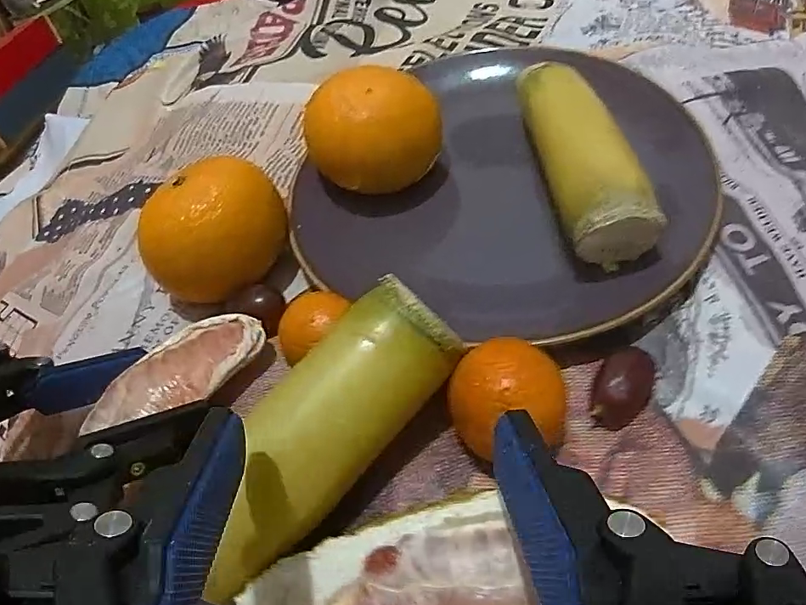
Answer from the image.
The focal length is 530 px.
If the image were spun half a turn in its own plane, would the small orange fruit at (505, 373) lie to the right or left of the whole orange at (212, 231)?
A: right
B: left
B: left
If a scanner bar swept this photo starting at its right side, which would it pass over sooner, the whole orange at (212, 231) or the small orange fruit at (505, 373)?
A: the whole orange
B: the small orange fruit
B: the small orange fruit
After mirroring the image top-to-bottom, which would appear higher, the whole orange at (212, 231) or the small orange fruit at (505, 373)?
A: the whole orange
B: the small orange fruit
B: the small orange fruit
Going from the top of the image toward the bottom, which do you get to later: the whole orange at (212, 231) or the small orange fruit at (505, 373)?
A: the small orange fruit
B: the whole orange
A: the small orange fruit
